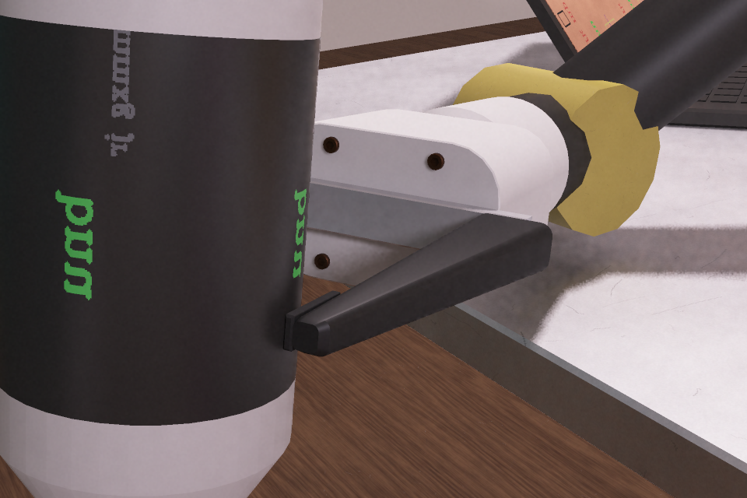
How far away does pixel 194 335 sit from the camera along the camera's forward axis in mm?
181

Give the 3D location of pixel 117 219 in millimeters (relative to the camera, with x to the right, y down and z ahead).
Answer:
(-43, -5, 173)

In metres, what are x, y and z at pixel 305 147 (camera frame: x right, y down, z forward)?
(-0.013, -0.019, 0.192)

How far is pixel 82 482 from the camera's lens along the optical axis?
0.19 m

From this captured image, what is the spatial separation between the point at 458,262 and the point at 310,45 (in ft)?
0.24

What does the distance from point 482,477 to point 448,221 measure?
1.31 metres

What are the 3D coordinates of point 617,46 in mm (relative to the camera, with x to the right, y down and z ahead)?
(109, -91, 460)

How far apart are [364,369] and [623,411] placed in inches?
60.87

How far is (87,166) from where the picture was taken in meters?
0.17

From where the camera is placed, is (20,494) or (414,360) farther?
(414,360)

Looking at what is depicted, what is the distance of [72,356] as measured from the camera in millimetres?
180

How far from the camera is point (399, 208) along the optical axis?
298mm

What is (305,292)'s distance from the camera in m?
2.24

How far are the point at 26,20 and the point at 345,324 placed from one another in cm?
7.9

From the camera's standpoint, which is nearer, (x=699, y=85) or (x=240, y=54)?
(x=240, y=54)

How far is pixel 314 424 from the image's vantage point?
171.6 cm

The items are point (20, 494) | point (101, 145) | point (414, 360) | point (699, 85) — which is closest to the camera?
point (101, 145)

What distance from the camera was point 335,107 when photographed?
77.4 cm

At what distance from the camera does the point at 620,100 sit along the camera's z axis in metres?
0.45

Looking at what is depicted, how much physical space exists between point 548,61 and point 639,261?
462 millimetres

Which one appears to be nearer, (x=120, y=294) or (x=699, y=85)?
(x=120, y=294)

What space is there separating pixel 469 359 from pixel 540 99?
11.4 centimetres

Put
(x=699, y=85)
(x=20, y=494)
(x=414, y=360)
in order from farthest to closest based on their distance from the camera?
(x=414, y=360)
(x=20, y=494)
(x=699, y=85)
